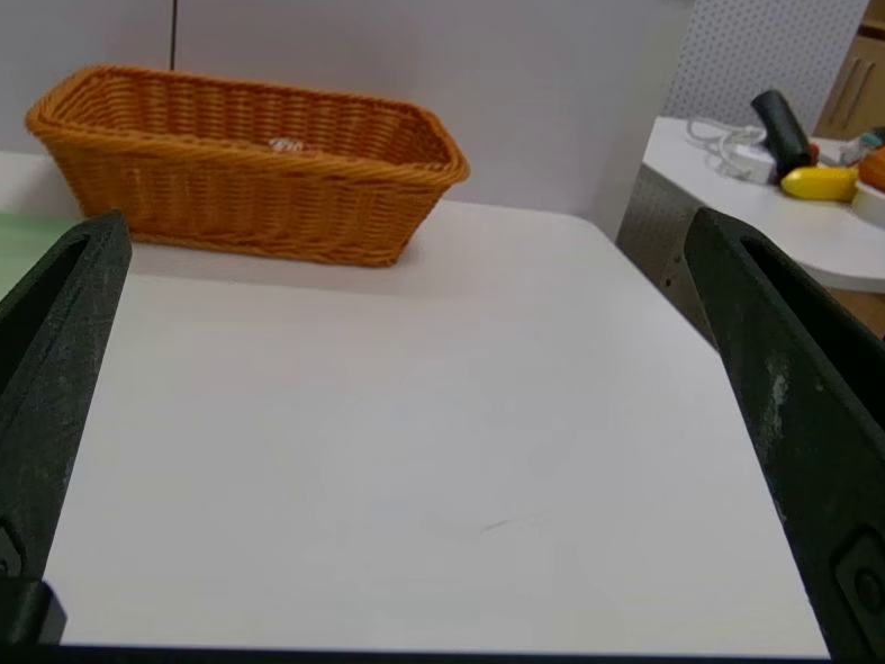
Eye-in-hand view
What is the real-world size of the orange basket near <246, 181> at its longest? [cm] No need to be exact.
25
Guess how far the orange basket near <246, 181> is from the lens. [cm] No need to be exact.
47
